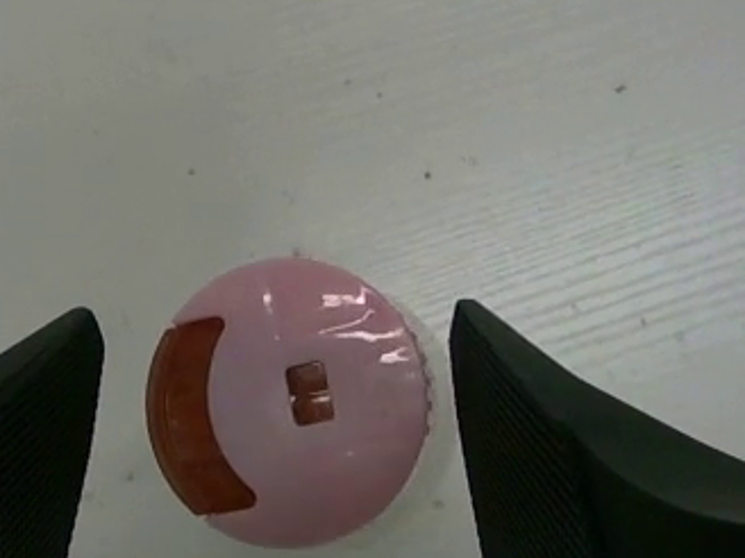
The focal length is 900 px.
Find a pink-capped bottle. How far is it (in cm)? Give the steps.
Location: (298, 402)
Endpoints: (288, 259), (288, 547)
Size in pixels = 547 - 259 = 288 px
Actual size: about 4.6 cm
Distance = focal length * actual size / size in pixels = 900 * 4.6 / 288 = 14.4 cm
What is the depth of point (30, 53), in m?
0.28
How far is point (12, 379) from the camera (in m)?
0.11
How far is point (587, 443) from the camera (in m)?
0.09
